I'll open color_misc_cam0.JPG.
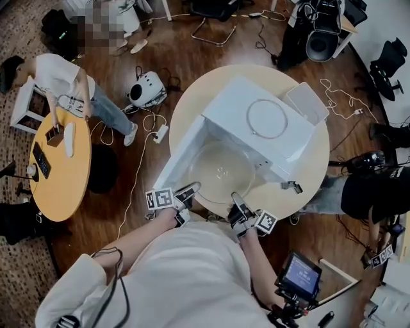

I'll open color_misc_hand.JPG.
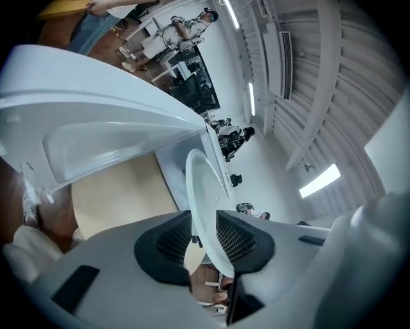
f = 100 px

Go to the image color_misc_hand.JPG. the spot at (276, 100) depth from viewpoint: 2.21 m.
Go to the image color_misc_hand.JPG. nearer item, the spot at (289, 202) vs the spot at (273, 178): The spot at (289, 202).
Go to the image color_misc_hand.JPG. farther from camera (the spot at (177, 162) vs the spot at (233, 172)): The spot at (233, 172).
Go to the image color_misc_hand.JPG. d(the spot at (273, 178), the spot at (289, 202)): 0.83 m.
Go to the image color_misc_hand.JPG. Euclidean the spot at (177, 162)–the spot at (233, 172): 3.02 m.
